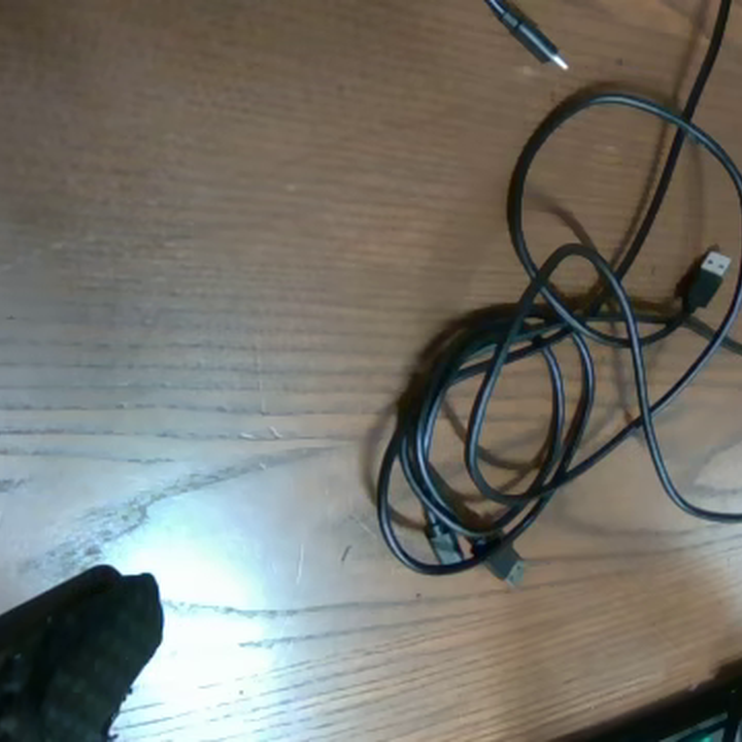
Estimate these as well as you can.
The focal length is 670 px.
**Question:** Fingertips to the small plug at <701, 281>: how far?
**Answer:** Close to 28 centimeters.

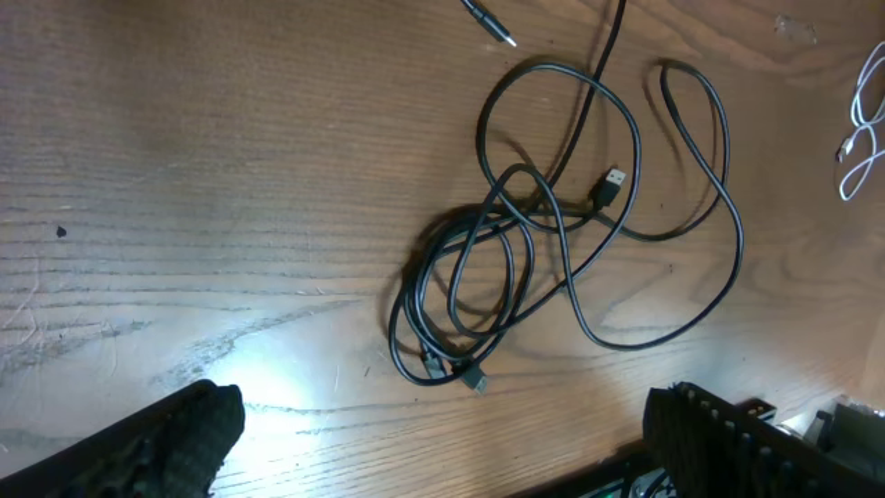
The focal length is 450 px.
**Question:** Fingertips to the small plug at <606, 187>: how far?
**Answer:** Close to 28 centimeters.

